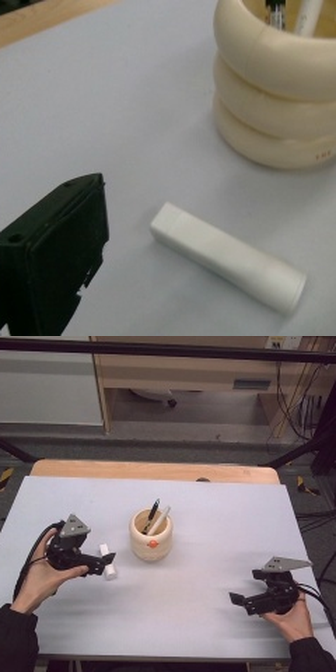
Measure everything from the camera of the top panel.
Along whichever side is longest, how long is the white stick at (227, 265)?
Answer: 8.8 centimeters
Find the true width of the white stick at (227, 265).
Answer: 2.2 centimeters
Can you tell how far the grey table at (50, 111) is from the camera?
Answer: 24.7 centimeters
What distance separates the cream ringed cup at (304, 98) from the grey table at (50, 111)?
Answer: 20.0 centimeters
